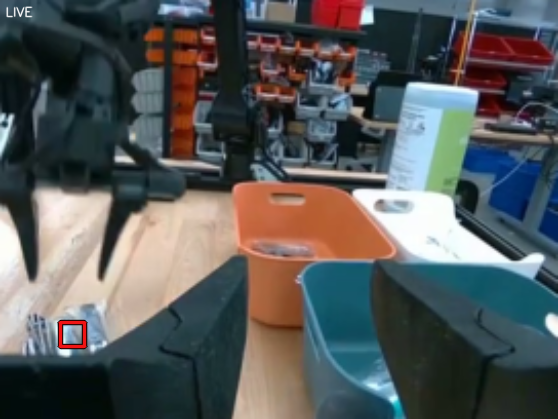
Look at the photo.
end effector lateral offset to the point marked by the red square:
18 cm to the left
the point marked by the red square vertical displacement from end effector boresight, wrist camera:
17 cm down
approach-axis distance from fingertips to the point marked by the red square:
19 cm
